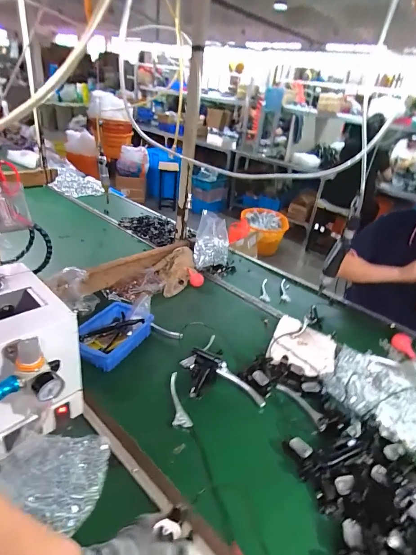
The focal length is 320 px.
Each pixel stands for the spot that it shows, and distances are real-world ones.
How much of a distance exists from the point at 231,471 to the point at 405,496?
299 millimetres

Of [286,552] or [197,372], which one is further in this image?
[197,372]

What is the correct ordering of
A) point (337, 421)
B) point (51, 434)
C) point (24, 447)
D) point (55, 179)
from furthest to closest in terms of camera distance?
point (55, 179) → point (337, 421) → point (51, 434) → point (24, 447)

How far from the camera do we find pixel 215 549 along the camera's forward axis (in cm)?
48.6

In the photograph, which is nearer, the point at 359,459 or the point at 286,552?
the point at 286,552

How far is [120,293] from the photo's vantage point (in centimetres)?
103.9

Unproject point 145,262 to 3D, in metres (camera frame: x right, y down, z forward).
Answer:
(-0.226, -0.054, 1.150)

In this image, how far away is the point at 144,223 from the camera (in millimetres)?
1555

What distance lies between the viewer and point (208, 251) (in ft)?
3.99

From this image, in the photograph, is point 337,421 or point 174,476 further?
point 337,421

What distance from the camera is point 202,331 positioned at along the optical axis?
35.85 inches

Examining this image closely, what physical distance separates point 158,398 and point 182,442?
0.12 meters

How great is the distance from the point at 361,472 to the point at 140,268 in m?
0.82

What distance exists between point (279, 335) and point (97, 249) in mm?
855

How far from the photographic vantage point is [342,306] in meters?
1.20

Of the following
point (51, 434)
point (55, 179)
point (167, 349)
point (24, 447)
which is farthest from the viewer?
point (55, 179)

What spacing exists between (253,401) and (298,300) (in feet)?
1.65

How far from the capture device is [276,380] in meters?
0.80

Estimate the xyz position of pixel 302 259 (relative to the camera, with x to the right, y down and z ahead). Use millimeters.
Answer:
(846, -159, 2854)

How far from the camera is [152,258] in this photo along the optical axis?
1.17 meters

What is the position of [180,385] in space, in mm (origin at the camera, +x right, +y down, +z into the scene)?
(-64, 250, 739)

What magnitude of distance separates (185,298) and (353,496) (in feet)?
2.29

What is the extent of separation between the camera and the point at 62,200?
1.74 metres
